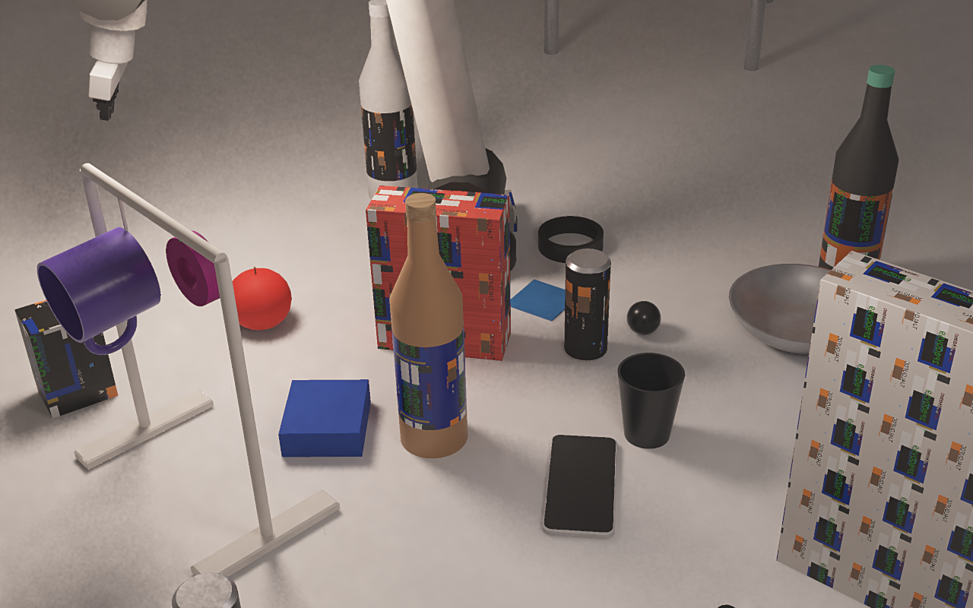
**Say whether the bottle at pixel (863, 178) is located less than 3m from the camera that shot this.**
yes

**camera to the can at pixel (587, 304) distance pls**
~1.40m

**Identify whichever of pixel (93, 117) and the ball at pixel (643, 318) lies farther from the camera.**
pixel (93, 117)

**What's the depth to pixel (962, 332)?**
~0.93m

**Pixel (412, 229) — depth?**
~1.18m

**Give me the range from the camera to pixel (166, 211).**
~1.79m

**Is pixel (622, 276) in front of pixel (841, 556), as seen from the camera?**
no

